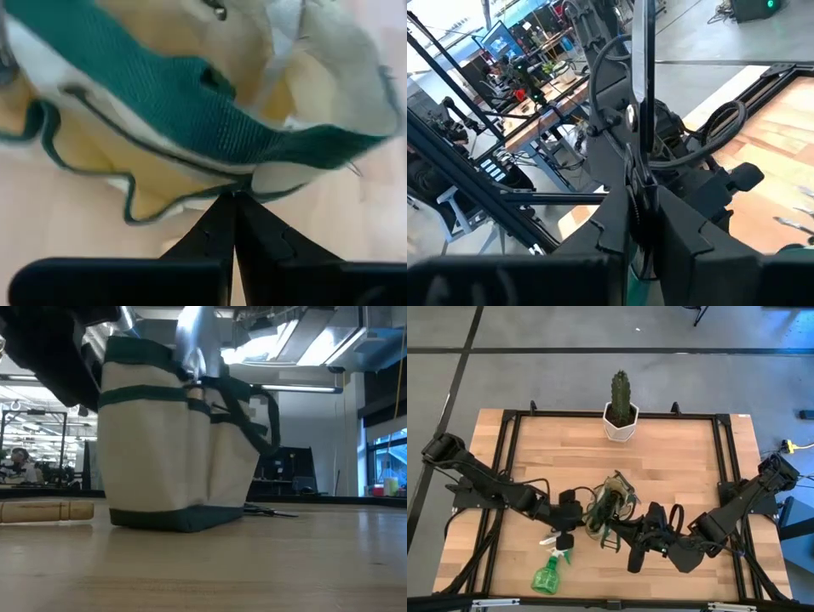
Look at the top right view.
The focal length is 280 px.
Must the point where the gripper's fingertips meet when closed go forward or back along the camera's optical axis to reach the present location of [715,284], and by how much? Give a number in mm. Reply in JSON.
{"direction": "back", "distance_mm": 58}

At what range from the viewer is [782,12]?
3.064 m

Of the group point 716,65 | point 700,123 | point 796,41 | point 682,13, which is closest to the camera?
point 700,123

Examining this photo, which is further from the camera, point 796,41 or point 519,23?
point 519,23

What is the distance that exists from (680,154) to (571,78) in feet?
6.151

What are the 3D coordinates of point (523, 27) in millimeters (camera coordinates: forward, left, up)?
(3710, 1173, 1693)

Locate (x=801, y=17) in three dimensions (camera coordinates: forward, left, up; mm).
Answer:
(2719, -1943, 1372)

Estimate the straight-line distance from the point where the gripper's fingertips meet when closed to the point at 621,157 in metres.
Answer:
0.146

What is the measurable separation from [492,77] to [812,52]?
2823 mm

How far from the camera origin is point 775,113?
615mm

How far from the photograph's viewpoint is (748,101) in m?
0.682

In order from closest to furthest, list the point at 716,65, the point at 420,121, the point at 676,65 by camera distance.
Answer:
the point at 420,121 → the point at 716,65 → the point at 676,65

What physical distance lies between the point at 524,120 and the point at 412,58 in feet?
11.289

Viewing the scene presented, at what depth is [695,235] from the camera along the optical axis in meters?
0.067

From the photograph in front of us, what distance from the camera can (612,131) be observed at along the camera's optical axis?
0.268 metres

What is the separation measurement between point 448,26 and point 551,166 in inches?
122.78

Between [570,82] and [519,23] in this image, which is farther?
[519,23]

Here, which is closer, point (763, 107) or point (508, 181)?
point (763, 107)

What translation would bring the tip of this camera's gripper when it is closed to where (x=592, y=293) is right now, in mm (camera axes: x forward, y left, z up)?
(-74, 15, 0)

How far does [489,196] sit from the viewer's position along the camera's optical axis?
1.639 feet

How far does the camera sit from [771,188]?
48.2 cm

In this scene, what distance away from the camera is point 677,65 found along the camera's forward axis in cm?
359.4

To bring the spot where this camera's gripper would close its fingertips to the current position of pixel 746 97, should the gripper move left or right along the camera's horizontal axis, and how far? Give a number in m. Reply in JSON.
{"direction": "right", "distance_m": 0.337}

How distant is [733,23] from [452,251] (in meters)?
4.400

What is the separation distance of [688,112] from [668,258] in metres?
2.606

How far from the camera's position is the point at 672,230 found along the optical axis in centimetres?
7.3

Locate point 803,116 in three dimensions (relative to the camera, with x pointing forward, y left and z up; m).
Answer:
(0.562, -0.403, 0.075)
